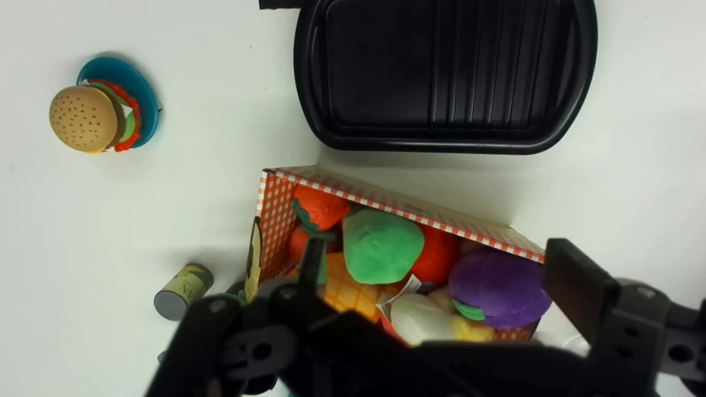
Input: Determine the additional camera distance of the surface at column 68, row 362 over the purple plush near column 499, row 289. In m, please.
Output: My estimate is 0.314 meters.
Input: Which object lies further away from the lens, the green pear plush toy near column 381, row 247 or the black oven tray near column 436, row 144?
Output: The black oven tray is farther.
Input: From this vantage point, how far off is the surface at column 344, row 170? In m, please.
Output: 0.436 meters, roughly.
Input: Is it the toy burger near column 85, row 118 or the surface at column 33, row 162 that's closer to the camera?
Output: Looks like the toy burger near column 85, row 118.
Input: What's the distance from my viewpoint to the surface at column 640, row 242? In m, please.
Output: The surface at column 640, row 242 sits about 0.414 meters away.
Input: What depth would a depth sensor at the camera report for the surface at column 393, row 277? In m, please.
Output: About 0.337 meters from the camera.
Input: Could you estimate how far the surface at column 122, row 146 is from the camera? In m, please.
Output: 0.440 meters or so.
Input: Work out how far the surface at column 440, row 68 is from the camera's viewpoint. In m, please.
Output: It's about 0.378 meters away.
